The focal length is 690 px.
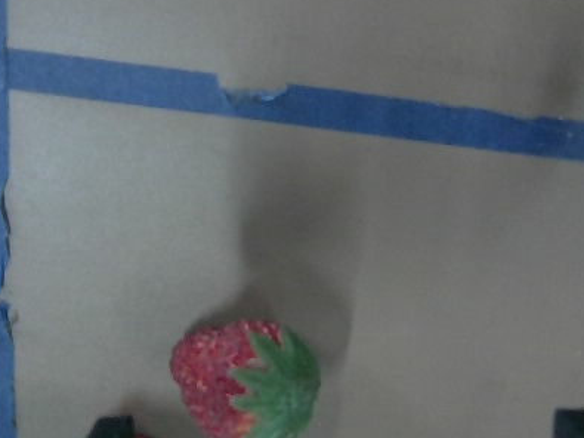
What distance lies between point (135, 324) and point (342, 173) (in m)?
0.070

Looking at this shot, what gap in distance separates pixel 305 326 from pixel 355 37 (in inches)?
3.02

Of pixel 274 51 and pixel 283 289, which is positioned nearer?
pixel 274 51

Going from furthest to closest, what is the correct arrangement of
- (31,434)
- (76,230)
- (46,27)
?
(31,434) → (76,230) → (46,27)

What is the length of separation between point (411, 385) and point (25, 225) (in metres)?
0.110

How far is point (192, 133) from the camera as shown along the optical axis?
0.534 feet

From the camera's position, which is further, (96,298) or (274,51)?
(96,298)

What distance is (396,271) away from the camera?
17.6 centimetres

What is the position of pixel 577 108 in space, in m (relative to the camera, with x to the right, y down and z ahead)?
(0.066, -0.025, 0.157)

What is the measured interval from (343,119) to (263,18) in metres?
0.030

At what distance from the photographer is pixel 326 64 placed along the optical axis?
0.155 m

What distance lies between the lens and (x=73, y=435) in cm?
20.2

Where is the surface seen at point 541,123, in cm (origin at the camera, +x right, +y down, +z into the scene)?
(5.8, -2.2, 15.9)

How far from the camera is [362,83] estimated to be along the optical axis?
156 mm

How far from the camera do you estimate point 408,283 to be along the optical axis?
0.177 metres

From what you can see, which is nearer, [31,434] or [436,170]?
[436,170]

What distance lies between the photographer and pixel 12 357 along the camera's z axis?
7.51 inches

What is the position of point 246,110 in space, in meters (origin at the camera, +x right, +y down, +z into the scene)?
(-0.011, -0.026, 0.160)

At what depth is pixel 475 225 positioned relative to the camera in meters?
0.170

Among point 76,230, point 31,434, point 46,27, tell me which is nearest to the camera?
point 46,27

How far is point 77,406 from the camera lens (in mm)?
197

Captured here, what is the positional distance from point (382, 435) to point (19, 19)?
14.4 cm

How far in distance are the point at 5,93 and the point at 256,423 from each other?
9.7cm
